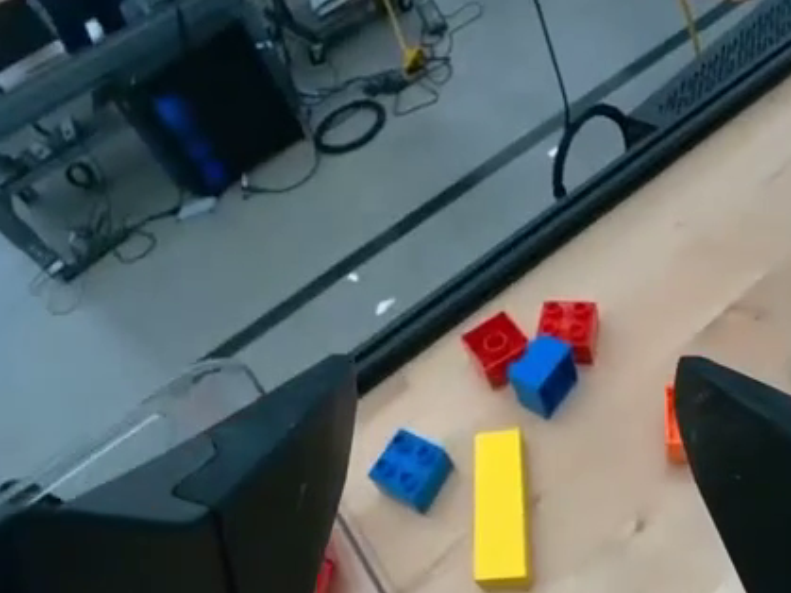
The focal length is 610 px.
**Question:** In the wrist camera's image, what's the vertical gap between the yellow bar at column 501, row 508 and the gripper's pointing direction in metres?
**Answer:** down by 0.149

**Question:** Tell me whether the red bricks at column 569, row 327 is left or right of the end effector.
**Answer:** right

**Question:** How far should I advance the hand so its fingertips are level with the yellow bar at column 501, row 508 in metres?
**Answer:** 0.146

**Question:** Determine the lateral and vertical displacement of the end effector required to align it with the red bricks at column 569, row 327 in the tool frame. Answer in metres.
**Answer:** right by 0.052; down by 0.085

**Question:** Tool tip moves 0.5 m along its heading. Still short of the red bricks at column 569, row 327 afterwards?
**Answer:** Nope.

